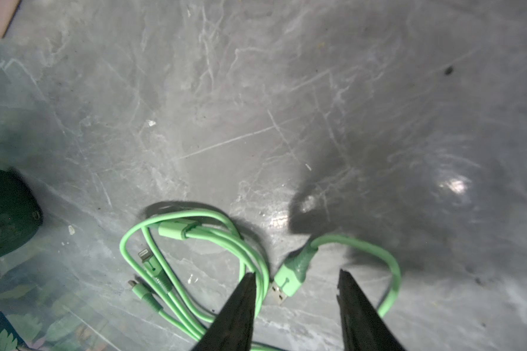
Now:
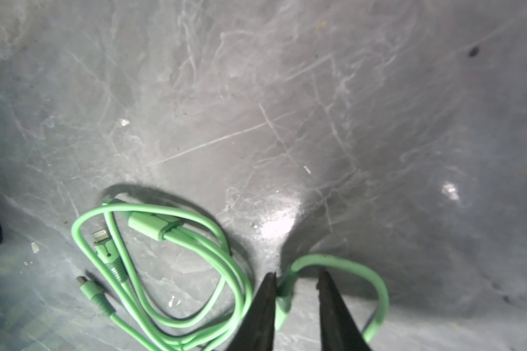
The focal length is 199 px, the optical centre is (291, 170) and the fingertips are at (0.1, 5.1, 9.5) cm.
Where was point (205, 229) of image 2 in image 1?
[219, 223]
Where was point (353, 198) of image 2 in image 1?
[348, 192]
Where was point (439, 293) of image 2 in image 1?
[421, 275]
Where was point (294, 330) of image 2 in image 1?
[296, 305]
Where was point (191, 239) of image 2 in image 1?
[208, 233]
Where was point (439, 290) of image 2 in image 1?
[421, 273]
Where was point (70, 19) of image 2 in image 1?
[106, 34]
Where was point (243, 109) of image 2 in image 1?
[254, 114]
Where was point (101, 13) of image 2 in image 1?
[133, 29]
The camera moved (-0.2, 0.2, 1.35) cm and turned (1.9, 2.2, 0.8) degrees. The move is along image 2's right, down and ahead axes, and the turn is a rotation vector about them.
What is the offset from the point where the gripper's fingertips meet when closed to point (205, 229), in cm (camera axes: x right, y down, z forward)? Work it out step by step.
In image 1: (219, 223)
Lens distortion: small
Without the rotation = (219, 223) rotated by (-1.9, -2.2, -0.8) degrees = (210, 232)
Shift in x = 210 − 205 = 5 px, too small to triangulate
Depth ≈ 10.8 cm
Right of the camera ≈ -4.7 cm
Down from the camera ≈ 3.0 cm
From the fingertips = (right, down, depth) − fingertips = (-4.7, 3.0, 10.8) − (0.1, 5.1, 9.5) = (-4.8, -2.1, 1.3) cm
Would the fingertips close on that exact spot? no
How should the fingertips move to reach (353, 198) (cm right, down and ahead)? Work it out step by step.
In image 1: (348, 192)
Lens distortion: small
Without the rotation = (348, 192) rotated by (-1.9, -2.2, -0.8) degrees = (340, 198)
Shift in x = 340 − 353 = -13 px
Pixels from centre = 340 − 291 = 49 px
Depth = (focal length × move right − pixels from centre × move ahead) / shift = (199 × (-0.2) − 49 × 1.35) / (-13) = (-39.8 − 66.15) / (-13) = -105.95 / (-13) = 8.2 cm
Right of the camera = (x − centre x) × depth / focal length = (353 − 291) × 8.2 / 199 = 2.6 cm
Down from the camera = (y − centre y) × depth / focal length = (198 − 170) × 8.2 / 199 = 1.2 cm
From the fingertips = (right, down, depth) − fingertips = (2.6, 1.2, 8.2) − (0.1, 5.1, 9.5) = (2.5, -3.9, -1.3) cm
Would the fingertips close on that exact spot? no
